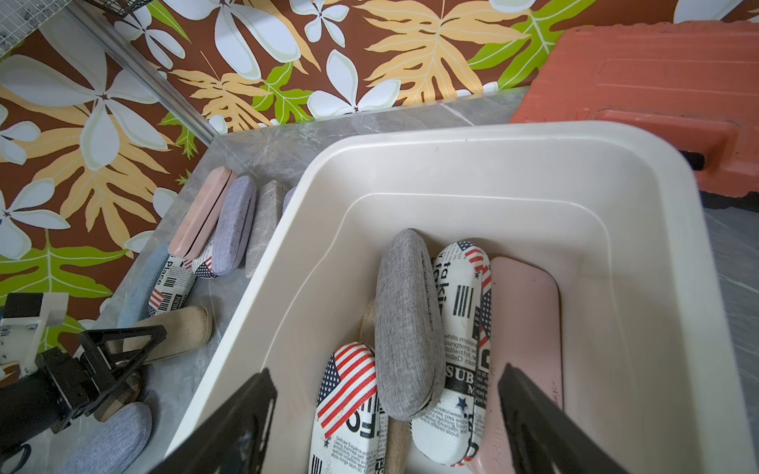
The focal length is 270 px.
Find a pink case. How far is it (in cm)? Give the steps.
Pixel: (201, 218)
Edge pixels: (180, 257), (227, 168)
Size in pixels = sqrt((227 - 180)^2 + (257 - 168)^2) = 101 px
Real size ≈ 15.9 cm
Depth = focal length * real size / size in pixels = 270 * 15.9 / 101 = 42.5 cm
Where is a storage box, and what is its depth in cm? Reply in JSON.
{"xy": [575, 198], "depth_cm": 17.6}
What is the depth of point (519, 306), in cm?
23.4
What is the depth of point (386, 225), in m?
0.28
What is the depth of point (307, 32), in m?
0.47
